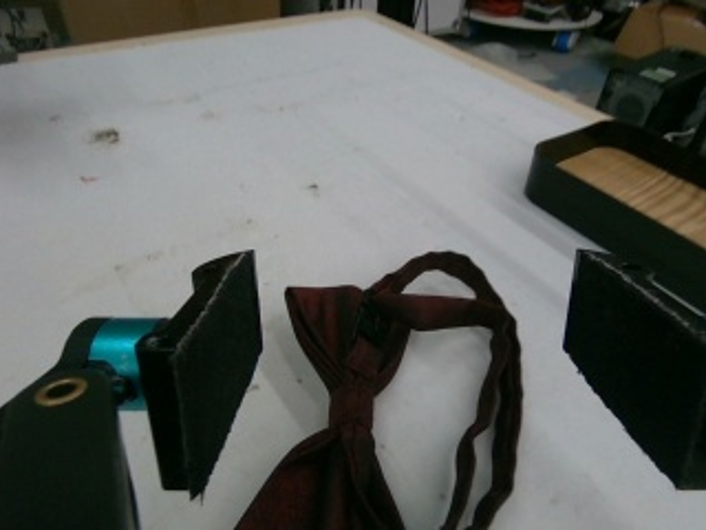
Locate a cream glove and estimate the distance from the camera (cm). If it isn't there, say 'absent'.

absent

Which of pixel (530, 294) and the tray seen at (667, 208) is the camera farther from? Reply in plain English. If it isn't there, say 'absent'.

In this photo, of pixel (530, 294) and the tray seen at (667, 208), the more distant one is the tray seen at (667, 208).

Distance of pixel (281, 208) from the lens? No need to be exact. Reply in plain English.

Pixel (281, 208) has a depth from the camera of 28 centimetres.

